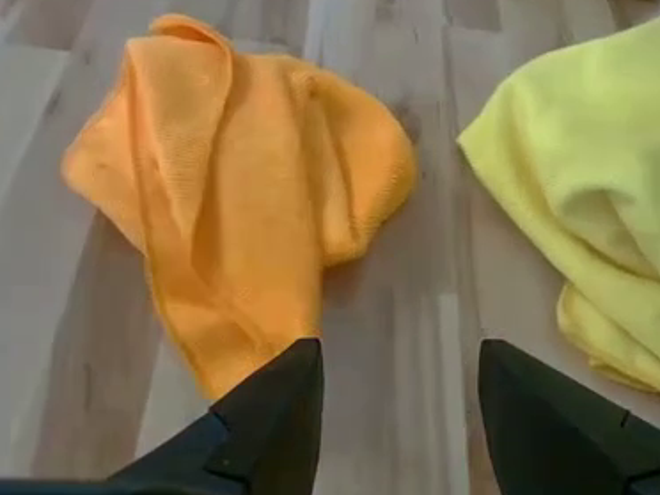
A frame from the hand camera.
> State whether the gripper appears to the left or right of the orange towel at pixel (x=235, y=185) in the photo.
Right.
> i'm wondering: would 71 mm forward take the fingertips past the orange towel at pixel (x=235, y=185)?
No.
